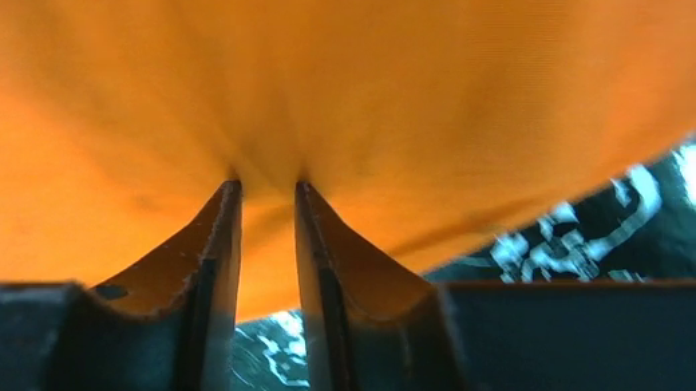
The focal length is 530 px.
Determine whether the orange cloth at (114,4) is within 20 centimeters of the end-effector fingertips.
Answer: yes
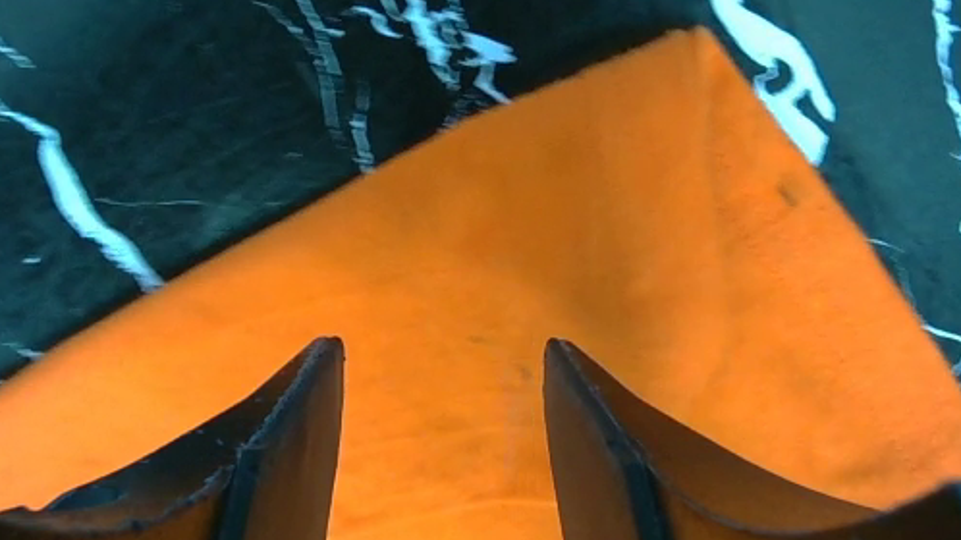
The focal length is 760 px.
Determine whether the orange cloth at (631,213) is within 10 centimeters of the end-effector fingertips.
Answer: yes
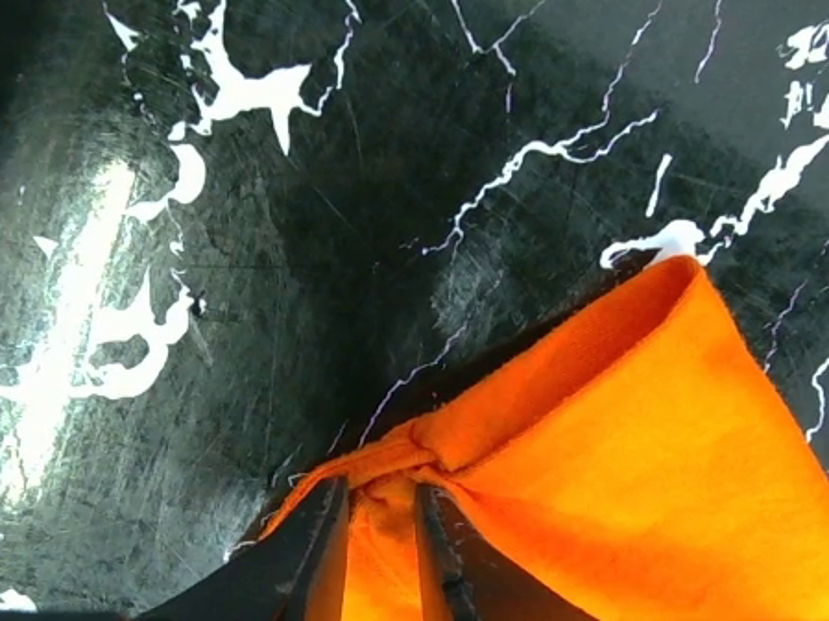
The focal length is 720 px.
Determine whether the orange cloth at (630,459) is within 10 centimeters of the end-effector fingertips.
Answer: yes
